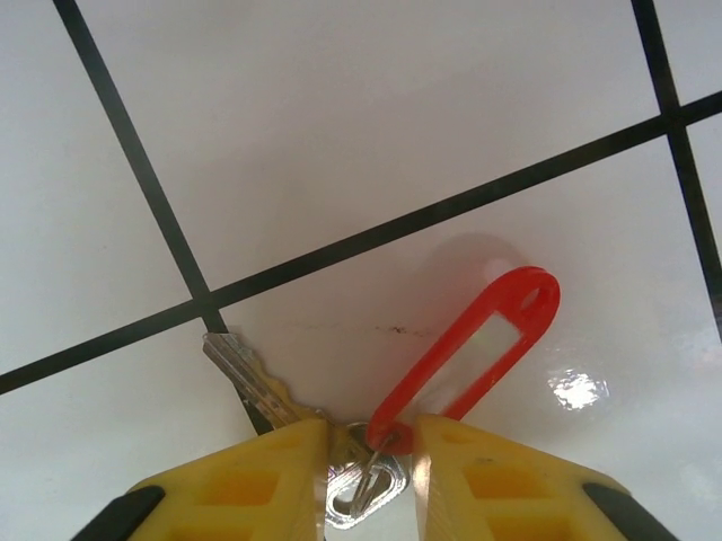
the red plastic tag near (467, 355) camera depth: 0.094m
Distance (the red plastic tag near (467, 355), the silver key near (249, 384)): 0.047m
the silver key near (249, 384) camera range: 0.095m
the spot at (71, 236) distance from viewpoint: 0.090m
the spot at (60, 99) depth value: 0.085m
the spot at (467, 384) range from camera: 0.095m
the spot at (396, 135) camera depth: 0.086m
